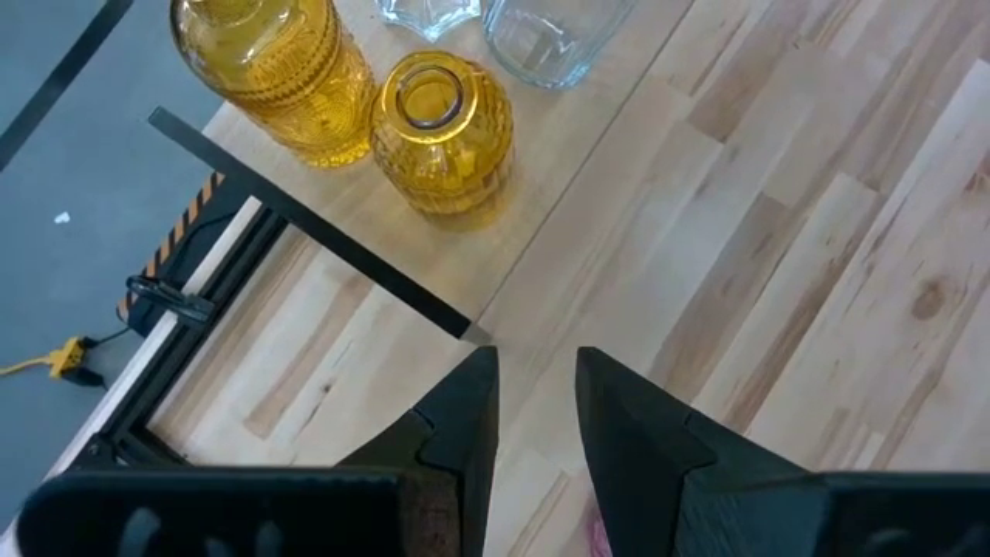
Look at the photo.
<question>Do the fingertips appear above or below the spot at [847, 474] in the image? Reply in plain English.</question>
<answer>The fingertips appear above the spot at [847, 474] in the image.</answer>
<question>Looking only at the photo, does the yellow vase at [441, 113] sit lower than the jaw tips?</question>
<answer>No.</answer>
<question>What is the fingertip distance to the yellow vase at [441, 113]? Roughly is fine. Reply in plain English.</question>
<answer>Close to 4 inches.</answer>
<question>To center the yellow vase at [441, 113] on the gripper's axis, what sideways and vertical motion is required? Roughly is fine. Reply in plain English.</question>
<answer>Shift 1 inch left and 2 inches up.</answer>
